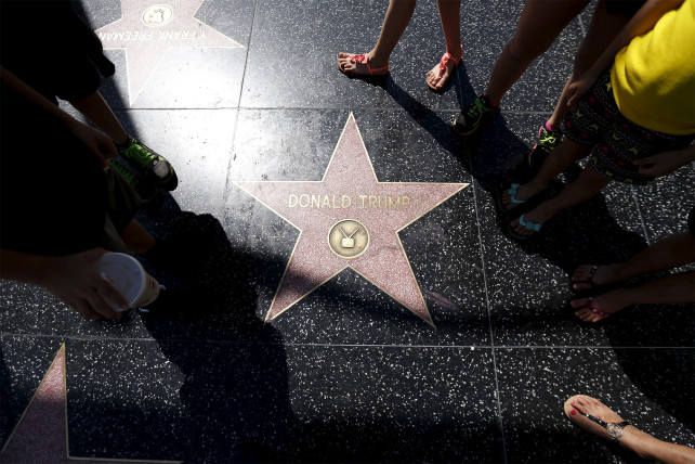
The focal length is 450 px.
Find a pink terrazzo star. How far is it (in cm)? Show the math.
Pixel: (351, 224)
Opposite edges: (238, 185), (466, 185)
Apparent span = 466 - 238 = 228 px
Actual span ~ 83.2 cm
Distance from the camera = focal length * actual span / apparent span = 450 * 83.2 / 228 = 164.2 cm
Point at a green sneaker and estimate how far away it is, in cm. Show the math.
Pixel: (149, 164)
Opposite edges: (126, 145), (178, 184)
Apparent span = sqrt((178 - 126)**2 + (184 - 145)**2) = 65 px
Actual span ~ 23.8 cm
Distance from the camera = focal length * actual span / apparent span = 450 * 23.8 / 65 = 164.8 cm
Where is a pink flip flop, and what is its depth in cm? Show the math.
Pixel: (366, 63)
Opposite edges: (339, 64), (390, 72)
Apparent span = sqrt((390 - 339)**2 + (72 - 64)**2) = 52 px
Actual span ~ 22.0 cm
Distance from the camera = focal length * actual span / apparent span = 450 * 22.0 / 52 = 190.4 cm
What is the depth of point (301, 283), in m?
1.55
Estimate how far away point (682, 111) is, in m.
1.02
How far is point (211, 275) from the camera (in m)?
1.56
